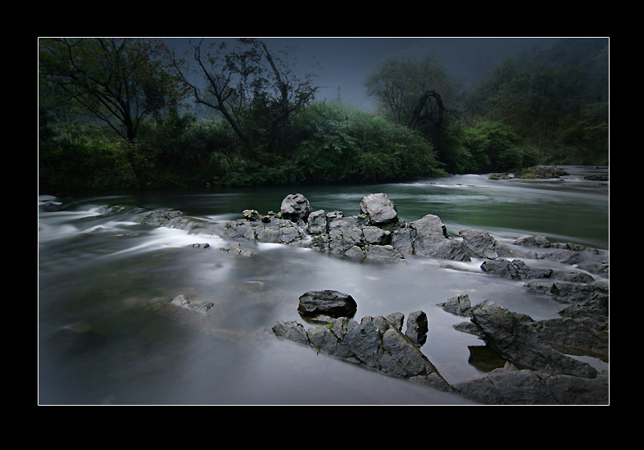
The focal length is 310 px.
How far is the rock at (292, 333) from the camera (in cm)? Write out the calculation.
Opposite edges: (271, 328), (308, 339)
Real size: about 30.8 cm
Size in the image = sqrt((308 - 271)^2 + (339 - 328)^2) = 39 px
Distance = focal length * real size / size in the image = 310 * 30.8 / 39 = 244.8 cm
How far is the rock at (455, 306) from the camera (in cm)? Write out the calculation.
Opposite edges: (438, 304), (471, 305)
Real size: about 31.3 cm
Size in the image = sqrt((471 - 438)^2 + (305 - 304)^2) = 33 px
Distance = focal length * real size / size in the image = 310 * 31.3 / 33 = 294.0 cm
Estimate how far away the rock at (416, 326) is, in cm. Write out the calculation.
Opposite edges: (421, 310), (416, 345)
Real size: about 27.7 cm
Size in the image = sqrt((421 - 416)^2 + (345 - 310)^2) = 35 px
Distance = focal length * real size / size in the image = 310 * 27.7 / 35 = 245.3 cm
